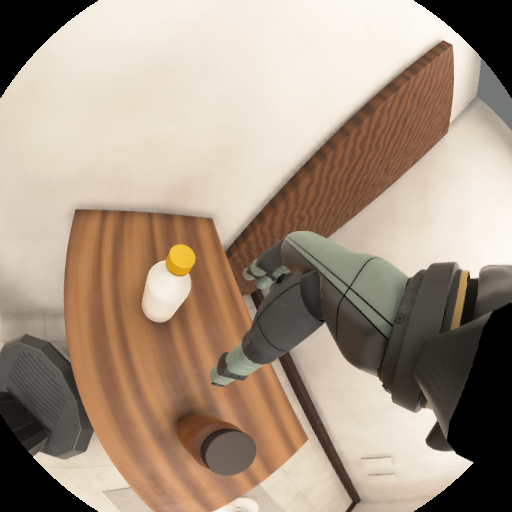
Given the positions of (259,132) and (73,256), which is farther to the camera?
(259,132)

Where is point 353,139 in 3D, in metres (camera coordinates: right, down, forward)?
(0.270, -0.323, 0.378)

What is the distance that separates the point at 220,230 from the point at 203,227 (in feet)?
0.413

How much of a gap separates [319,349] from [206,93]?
140.6 cm

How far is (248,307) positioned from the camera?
142.2 centimetres

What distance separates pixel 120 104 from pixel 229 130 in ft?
0.732

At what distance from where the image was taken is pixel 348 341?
0.205 feet

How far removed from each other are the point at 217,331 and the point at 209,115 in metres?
0.431

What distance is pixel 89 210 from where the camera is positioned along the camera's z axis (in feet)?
0.941

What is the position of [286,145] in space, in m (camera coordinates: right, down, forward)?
(0.077, -0.280, 0.395)

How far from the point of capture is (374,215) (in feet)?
2.815

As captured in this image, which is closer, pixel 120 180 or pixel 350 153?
pixel 120 180

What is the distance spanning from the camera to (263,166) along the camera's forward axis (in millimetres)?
436

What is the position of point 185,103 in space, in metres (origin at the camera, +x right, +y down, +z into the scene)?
(-0.123, -0.265, 0.219)

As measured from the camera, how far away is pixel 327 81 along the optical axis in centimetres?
24.3

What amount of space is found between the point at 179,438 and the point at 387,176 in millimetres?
1088

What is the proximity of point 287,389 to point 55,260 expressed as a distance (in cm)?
160.3

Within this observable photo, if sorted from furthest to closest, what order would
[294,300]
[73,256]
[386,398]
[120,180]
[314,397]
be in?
[314,397], [386,398], [120,180], [73,256], [294,300]

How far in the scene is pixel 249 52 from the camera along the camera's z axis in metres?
0.164

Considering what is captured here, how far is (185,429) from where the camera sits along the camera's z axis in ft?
0.542

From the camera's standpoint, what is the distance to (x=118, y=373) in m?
0.187

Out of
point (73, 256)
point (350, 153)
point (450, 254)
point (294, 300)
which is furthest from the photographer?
point (450, 254)

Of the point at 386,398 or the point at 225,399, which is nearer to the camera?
the point at 225,399
